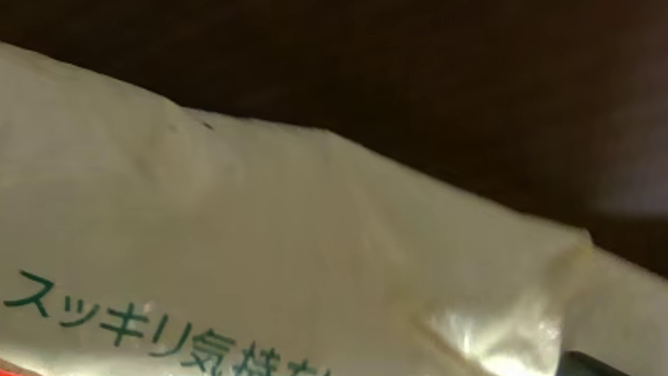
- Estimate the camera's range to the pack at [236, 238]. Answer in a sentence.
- The depth is 3.0 inches.
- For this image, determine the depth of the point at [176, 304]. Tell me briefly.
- 2.9 inches, roughly.
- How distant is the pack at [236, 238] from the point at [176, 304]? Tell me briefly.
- ~0.5 inches
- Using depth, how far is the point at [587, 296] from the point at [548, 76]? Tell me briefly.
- Looks like 1.4 inches.
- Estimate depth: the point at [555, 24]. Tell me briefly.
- Depth: 3.4 inches.
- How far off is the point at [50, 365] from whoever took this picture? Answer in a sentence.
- The depth is 2.7 inches.
